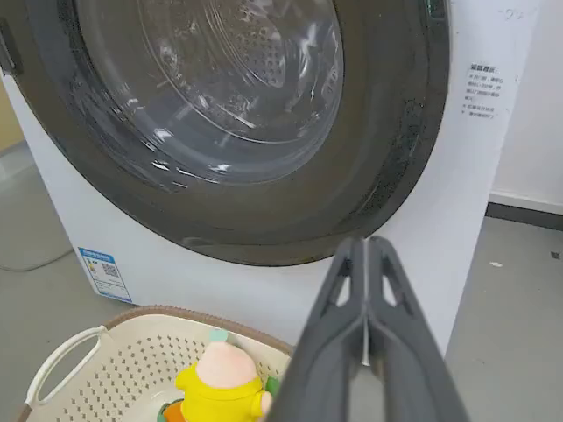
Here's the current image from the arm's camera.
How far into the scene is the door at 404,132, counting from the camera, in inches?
Estimated at 14.3 in.
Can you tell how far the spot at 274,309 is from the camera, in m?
0.648 m from the camera.
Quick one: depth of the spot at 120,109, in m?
Somewhere near 0.557 m.
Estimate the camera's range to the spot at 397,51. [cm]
33.4 cm.
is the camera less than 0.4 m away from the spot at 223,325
No.
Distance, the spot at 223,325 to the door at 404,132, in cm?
Straight line: 35.6 cm.
